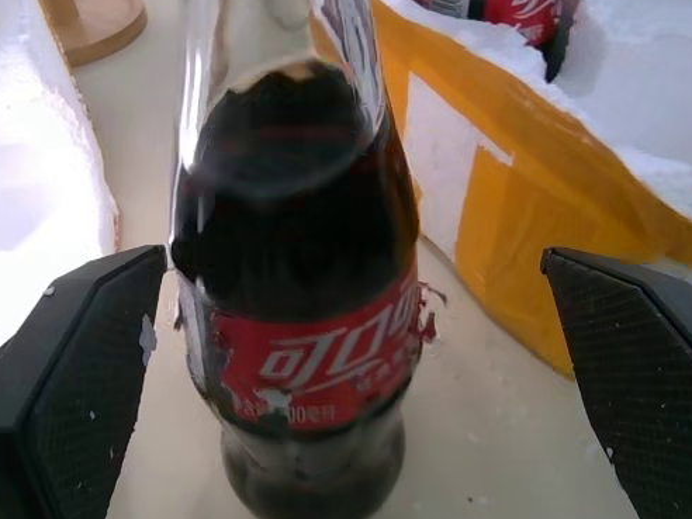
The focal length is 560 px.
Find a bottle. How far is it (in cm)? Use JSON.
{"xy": [294, 215], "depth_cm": 9.4}
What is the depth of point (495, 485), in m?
0.175
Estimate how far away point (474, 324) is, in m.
0.219
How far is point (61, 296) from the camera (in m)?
0.075
